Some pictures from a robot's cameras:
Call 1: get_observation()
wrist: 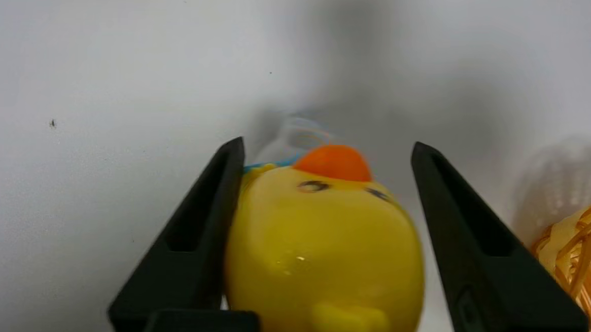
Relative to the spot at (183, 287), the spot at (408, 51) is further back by 0.12 m.
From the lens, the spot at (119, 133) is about 0.16 m away.
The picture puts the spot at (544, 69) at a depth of 0.20 m.
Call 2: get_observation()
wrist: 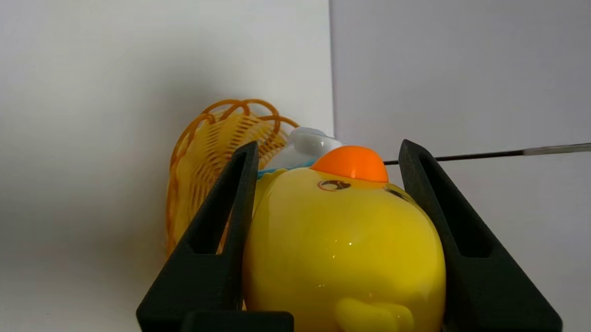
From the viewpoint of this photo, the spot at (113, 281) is 0.20 m away.
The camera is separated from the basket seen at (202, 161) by 0.20 m.
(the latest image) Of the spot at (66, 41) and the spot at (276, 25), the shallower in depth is the spot at (66, 41).
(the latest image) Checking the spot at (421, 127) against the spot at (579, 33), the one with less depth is the spot at (579, 33).
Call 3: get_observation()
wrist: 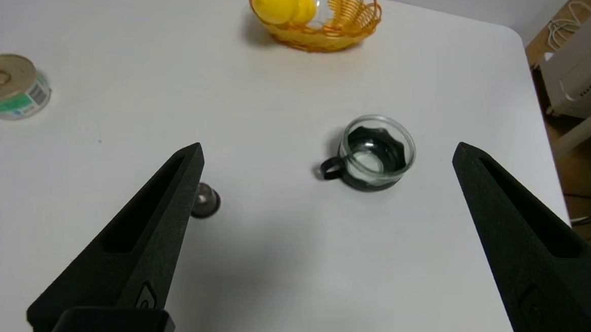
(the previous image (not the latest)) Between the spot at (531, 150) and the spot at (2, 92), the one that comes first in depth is the spot at (2, 92).
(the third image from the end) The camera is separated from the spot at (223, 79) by 0.17 m.
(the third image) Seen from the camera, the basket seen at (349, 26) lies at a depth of 0.45 m.
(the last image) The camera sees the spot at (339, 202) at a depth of 0.36 m.
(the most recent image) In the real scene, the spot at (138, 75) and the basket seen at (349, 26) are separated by 0.29 m, point to point.
